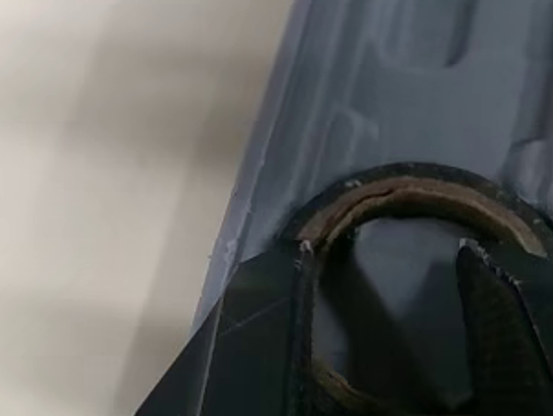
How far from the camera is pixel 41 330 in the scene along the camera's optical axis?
124mm

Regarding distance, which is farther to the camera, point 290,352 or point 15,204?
point 15,204

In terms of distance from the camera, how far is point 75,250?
5.02 inches

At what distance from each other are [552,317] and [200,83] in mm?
83

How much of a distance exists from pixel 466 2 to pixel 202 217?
0.058 metres

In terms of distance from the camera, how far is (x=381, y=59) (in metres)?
0.120

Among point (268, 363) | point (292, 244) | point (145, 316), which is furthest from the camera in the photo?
point (145, 316)

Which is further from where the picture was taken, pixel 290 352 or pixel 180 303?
pixel 180 303

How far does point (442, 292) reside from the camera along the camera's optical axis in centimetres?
10.4

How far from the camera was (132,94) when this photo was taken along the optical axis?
0.448 feet

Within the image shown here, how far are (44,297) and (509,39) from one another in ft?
0.294

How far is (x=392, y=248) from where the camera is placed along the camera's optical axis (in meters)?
0.108

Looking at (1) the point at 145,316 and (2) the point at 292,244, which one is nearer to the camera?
(2) the point at 292,244

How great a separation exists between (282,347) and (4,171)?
85mm

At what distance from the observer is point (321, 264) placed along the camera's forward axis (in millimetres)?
106

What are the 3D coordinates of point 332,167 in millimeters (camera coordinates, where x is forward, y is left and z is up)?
(113, -9, 6)

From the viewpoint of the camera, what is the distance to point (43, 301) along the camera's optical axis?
12.5cm

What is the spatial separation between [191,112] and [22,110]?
0.033 metres

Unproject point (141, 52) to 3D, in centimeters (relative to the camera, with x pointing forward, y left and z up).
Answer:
(14.0, 2.6, 3.0)

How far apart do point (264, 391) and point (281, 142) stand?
0.050 meters

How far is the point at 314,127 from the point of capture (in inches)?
4.46

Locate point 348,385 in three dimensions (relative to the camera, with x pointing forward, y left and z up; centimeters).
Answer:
(9.9, -1.0, -2.4)

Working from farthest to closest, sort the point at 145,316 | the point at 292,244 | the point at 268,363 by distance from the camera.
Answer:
1. the point at 145,316
2. the point at 292,244
3. the point at 268,363
